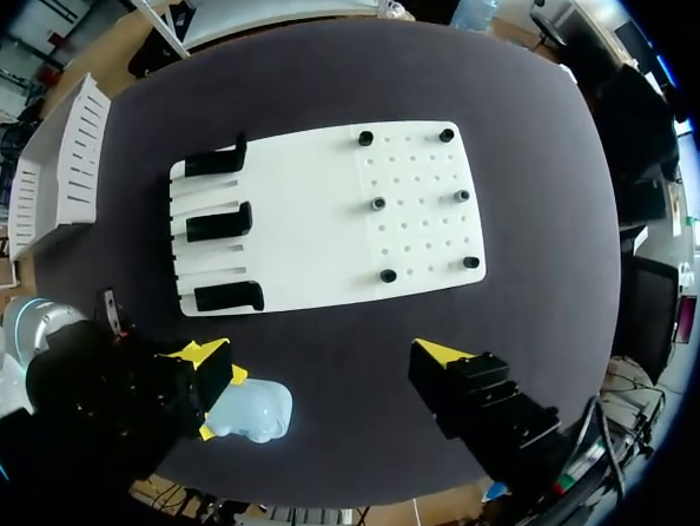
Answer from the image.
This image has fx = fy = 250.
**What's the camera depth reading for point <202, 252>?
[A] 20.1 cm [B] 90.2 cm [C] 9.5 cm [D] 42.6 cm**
A

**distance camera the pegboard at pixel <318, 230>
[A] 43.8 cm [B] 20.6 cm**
B

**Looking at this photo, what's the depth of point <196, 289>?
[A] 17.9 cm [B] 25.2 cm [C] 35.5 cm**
A

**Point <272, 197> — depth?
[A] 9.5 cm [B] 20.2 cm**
B

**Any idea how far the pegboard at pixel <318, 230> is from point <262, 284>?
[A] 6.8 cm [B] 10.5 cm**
A

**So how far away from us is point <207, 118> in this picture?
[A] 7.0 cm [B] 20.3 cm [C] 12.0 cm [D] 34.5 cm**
B

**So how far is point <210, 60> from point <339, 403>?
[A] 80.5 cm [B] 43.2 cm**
B

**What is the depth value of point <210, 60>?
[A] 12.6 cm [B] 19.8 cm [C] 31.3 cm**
B

